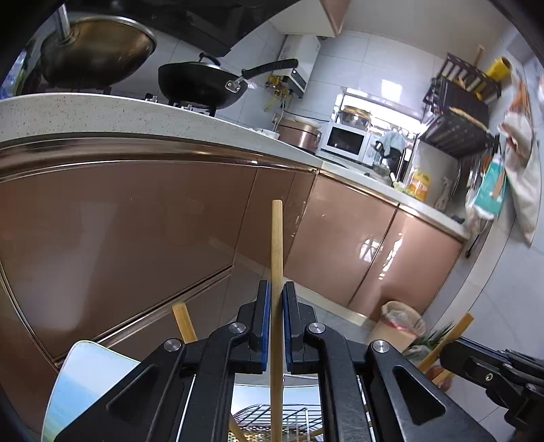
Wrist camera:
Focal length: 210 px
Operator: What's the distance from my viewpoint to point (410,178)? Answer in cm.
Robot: 127.3cm
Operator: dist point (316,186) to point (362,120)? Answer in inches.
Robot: 32.1in
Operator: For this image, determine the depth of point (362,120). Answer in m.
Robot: 1.347m
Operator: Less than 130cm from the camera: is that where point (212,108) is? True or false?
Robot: True
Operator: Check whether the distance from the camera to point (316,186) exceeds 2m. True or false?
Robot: False
